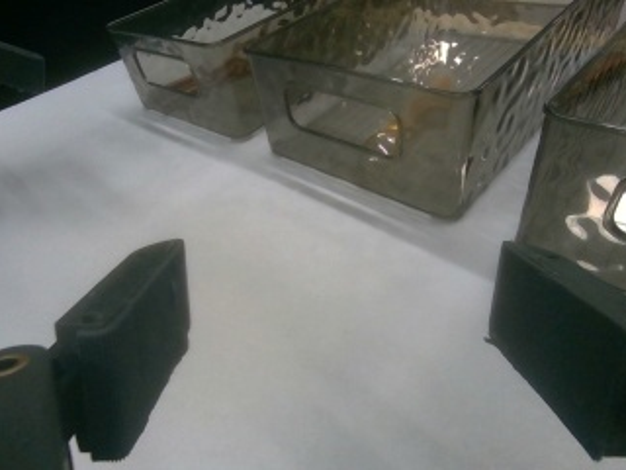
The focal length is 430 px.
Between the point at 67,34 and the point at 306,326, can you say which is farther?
the point at 67,34

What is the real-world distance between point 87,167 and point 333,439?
293mm

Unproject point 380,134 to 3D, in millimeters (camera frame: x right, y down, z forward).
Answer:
(43, -65, 276)

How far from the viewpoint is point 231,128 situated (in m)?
0.33

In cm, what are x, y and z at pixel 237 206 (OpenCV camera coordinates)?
(-4.9, -1.8, 27.6)

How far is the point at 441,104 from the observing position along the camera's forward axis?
19.4cm

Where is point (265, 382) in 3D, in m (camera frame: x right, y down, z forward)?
(-0.021, 0.064, 0.183)

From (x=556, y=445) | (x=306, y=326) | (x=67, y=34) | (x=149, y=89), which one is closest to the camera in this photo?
(x=556, y=445)

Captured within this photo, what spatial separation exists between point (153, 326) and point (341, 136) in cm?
24.7

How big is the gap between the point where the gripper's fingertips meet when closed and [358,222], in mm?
139

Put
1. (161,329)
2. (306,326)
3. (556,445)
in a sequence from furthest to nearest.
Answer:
(306,326), (556,445), (161,329)

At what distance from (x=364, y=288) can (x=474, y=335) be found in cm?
5.4

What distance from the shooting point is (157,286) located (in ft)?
0.25

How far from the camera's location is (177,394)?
0.18 metres

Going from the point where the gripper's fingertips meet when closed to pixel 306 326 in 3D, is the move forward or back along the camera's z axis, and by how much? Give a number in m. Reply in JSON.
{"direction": "forward", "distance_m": 0.090}

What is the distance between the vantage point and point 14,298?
0.24 metres

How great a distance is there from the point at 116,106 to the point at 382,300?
0.35 m

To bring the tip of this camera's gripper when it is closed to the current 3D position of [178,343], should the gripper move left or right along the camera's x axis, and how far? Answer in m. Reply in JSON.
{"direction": "left", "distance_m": 0.033}

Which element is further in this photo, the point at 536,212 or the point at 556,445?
the point at 536,212

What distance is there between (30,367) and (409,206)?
21.5cm

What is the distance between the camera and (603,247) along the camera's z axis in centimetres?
18.3

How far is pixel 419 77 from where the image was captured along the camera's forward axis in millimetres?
366

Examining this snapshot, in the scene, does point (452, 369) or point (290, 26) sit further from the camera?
point (290, 26)

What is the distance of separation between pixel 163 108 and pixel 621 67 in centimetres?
33.9

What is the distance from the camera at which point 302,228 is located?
0.25 metres

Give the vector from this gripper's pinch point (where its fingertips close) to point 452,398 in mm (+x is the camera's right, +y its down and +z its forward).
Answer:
(49, 58, 56)

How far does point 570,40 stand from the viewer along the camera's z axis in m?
0.26
